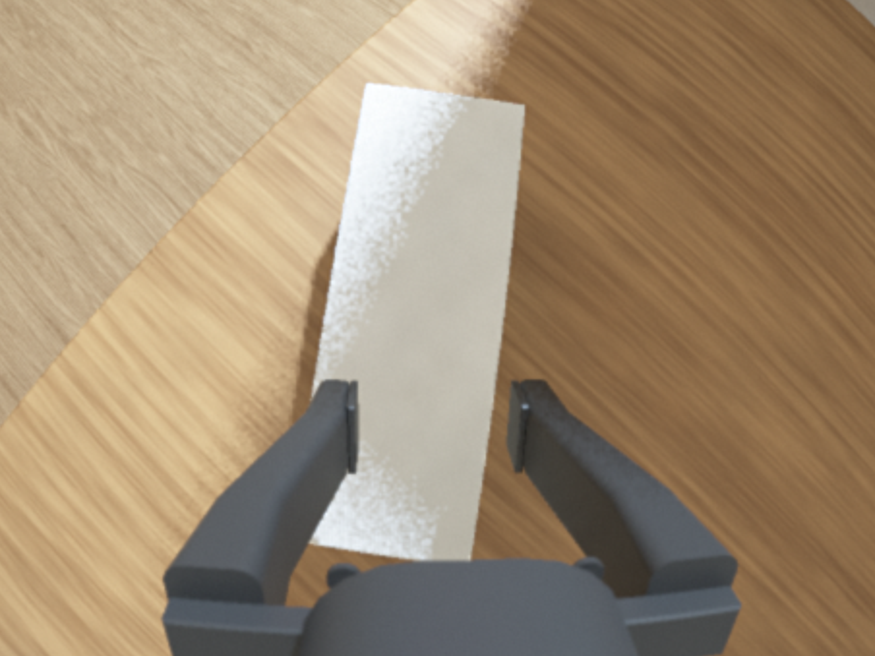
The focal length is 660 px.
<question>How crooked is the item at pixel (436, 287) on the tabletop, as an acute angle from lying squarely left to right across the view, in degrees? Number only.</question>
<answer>82</answer>
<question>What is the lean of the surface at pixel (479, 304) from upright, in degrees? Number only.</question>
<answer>90</answer>
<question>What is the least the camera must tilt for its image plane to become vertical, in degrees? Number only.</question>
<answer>80</answer>
